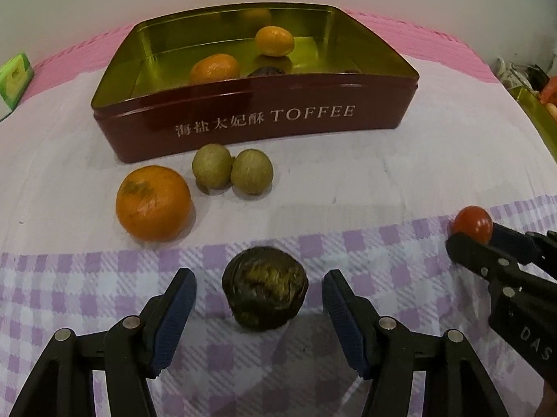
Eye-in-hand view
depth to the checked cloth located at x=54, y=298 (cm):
11.3
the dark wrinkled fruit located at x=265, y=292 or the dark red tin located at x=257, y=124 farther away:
dark red tin
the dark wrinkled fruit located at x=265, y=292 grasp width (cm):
3.7
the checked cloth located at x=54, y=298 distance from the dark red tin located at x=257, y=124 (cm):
17.7
